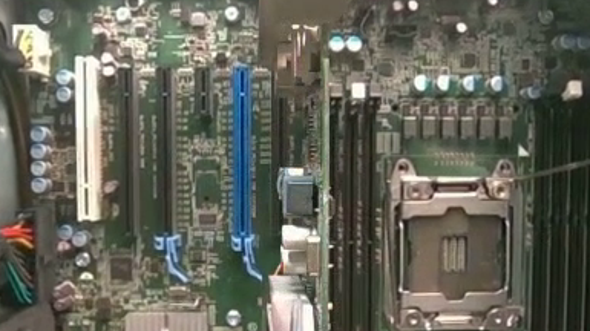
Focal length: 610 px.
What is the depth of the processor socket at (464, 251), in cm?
34.3
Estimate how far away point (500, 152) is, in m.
0.329
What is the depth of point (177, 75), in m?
0.326
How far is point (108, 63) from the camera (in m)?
0.318
